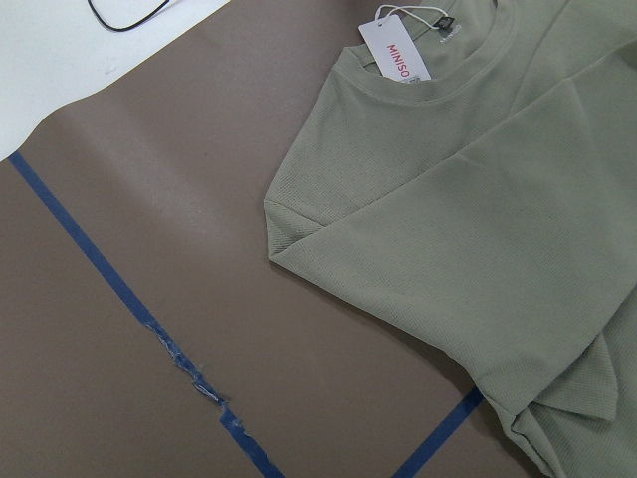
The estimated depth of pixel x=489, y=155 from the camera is 15.1 inches.
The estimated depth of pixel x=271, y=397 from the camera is 12.9 inches.
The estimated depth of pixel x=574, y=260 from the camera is 13.8 inches.
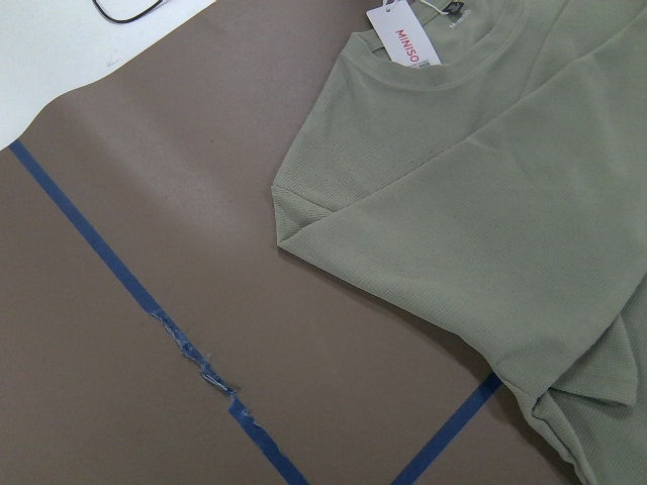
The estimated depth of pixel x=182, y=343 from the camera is 13.1 inches.
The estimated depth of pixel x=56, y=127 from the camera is 15.6 inches.
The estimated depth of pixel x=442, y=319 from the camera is 12.7 inches.
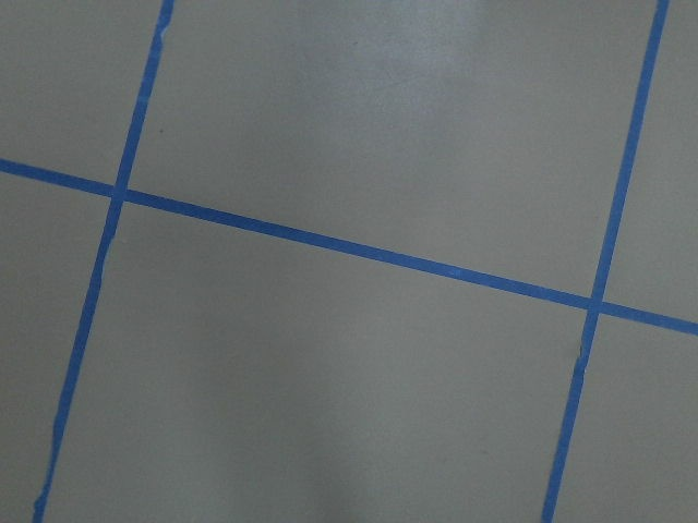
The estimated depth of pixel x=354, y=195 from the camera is 16.3 inches.
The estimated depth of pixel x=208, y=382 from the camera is 16.0 inches.
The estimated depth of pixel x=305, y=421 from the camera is 16.1 inches.
